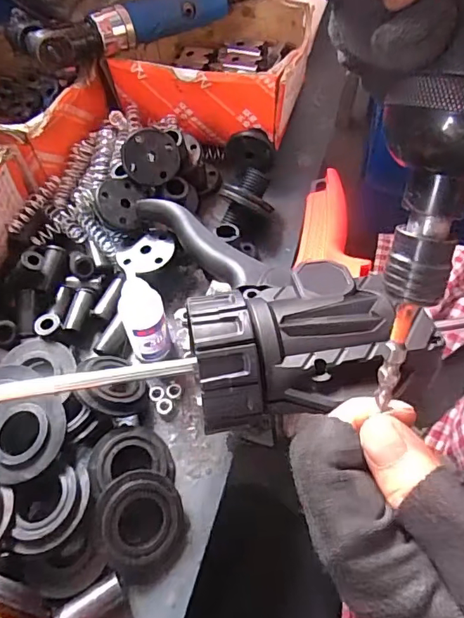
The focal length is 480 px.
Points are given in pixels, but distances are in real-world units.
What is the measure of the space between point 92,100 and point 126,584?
1.154 ft

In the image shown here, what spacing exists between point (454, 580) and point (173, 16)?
429 mm

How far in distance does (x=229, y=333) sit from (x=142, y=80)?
0.277m

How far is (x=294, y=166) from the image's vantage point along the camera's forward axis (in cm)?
41.6

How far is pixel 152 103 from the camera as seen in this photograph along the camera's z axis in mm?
414

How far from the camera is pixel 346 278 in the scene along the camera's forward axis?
0.265 metres

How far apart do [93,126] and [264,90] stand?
15.4 cm

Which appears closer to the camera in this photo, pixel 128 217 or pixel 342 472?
pixel 342 472

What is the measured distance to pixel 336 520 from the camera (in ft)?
0.517

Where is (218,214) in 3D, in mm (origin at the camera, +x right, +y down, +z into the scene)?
(-11, -81, 398)

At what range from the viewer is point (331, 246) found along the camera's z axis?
0.303 m

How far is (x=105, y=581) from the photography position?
0.254 meters

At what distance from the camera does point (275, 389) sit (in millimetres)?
235

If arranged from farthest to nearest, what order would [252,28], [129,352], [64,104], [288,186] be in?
[252,28] > [288,186] > [64,104] > [129,352]

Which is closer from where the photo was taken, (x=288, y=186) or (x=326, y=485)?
(x=326, y=485)

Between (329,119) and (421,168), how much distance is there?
1.222 feet

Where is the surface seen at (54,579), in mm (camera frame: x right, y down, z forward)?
(-87, 131, 256)

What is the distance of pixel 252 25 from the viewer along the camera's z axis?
45.8 cm

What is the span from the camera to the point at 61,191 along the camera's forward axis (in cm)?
37.5

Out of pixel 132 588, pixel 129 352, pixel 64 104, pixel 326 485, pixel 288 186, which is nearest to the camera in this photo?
pixel 326 485

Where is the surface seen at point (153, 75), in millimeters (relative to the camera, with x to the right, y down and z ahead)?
(-66, -196, 386)

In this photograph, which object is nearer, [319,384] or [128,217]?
[319,384]

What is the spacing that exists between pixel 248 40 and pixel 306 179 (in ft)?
0.570
